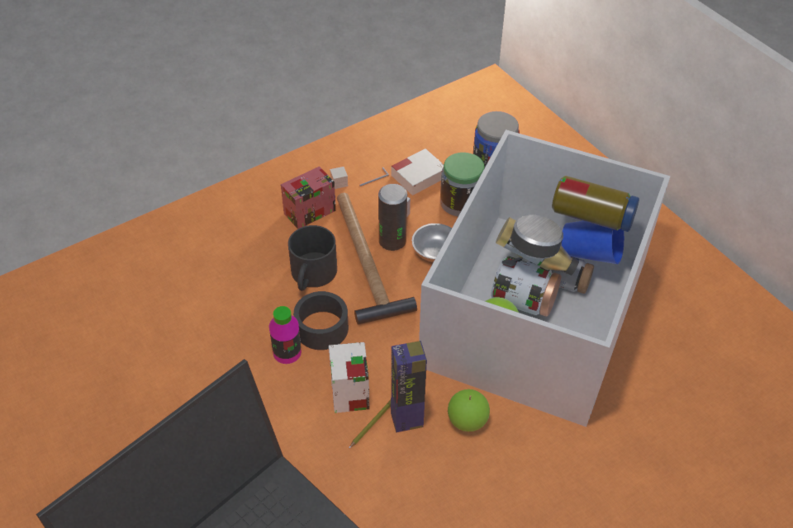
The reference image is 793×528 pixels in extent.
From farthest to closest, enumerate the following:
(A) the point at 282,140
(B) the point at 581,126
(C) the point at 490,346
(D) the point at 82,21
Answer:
(D) the point at 82,21
(A) the point at 282,140
(B) the point at 581,126
(C) the point at 490,346

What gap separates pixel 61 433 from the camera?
157.3 centimetres

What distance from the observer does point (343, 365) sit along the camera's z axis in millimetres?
1549

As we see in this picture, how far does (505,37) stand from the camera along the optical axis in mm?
2191

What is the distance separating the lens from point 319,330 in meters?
1.66

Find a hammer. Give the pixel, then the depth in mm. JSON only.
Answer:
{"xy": [371, 272], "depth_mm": 1773}

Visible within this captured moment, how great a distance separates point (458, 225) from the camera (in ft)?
5.20

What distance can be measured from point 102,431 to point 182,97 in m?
2.06

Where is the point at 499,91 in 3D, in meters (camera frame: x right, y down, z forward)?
(0.230, -0.386, 2.161)

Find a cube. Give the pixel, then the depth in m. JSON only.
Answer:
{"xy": [339, 177], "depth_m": 1.933}

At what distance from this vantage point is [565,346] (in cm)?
146.3

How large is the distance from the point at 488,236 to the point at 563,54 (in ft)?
1.51

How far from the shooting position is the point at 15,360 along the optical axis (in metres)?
1.67

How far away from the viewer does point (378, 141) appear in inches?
80.66

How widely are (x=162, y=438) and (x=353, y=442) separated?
1.108 ft

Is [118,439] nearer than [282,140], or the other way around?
[118,439]

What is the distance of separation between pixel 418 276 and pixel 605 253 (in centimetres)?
34.5

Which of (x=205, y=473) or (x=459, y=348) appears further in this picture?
(x=459, y=348)

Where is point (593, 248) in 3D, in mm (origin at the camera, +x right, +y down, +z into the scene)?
(346, -27, 1698)
